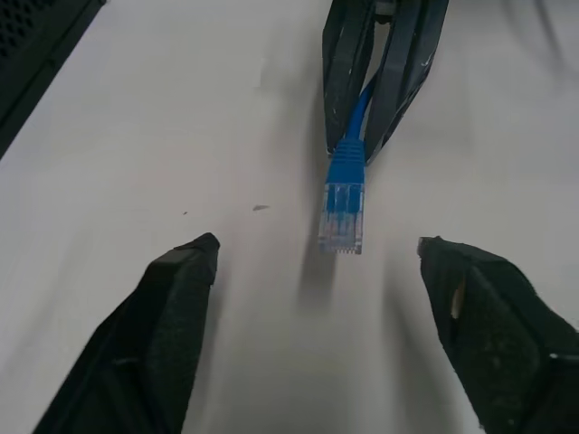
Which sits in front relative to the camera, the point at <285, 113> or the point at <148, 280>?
The point at <148, 280> is in front.
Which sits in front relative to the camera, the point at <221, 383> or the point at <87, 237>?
The point at <221, 383> is in front.
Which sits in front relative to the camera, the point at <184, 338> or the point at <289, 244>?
The point at <184, 338> is in front.
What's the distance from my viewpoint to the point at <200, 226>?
Its depth is about 150 mm.
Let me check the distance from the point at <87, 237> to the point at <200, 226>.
I get 49 mm.
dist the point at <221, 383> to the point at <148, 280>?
roughly 58 mm
